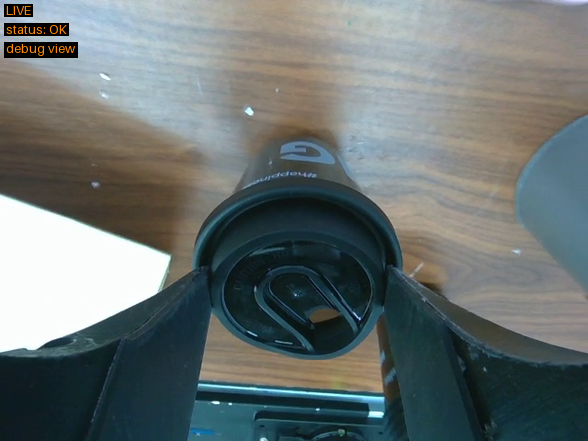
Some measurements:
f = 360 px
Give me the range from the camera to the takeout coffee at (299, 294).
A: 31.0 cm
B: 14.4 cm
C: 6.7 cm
B
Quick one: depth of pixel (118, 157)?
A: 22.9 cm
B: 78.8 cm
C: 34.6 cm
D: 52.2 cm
A
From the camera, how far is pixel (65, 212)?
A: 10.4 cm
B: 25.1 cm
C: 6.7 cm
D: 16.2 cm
B
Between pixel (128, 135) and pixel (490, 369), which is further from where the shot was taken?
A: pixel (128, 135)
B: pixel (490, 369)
A
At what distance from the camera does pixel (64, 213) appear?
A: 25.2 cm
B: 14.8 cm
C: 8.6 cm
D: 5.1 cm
A
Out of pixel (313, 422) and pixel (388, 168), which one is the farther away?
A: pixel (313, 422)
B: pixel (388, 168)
A
